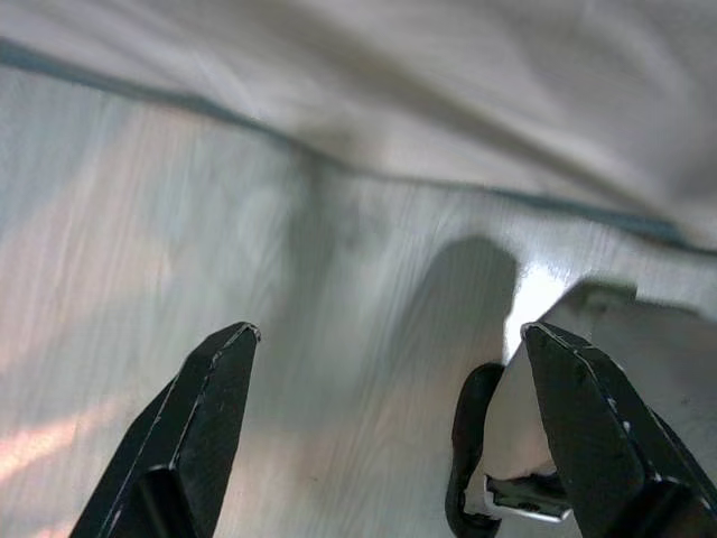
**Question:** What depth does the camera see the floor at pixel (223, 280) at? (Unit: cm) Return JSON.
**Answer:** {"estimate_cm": 55.7}

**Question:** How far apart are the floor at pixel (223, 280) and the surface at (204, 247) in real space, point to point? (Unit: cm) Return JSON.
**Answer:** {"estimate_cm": 4.8}

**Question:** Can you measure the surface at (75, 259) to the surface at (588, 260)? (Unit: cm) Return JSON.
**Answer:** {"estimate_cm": 62.1}

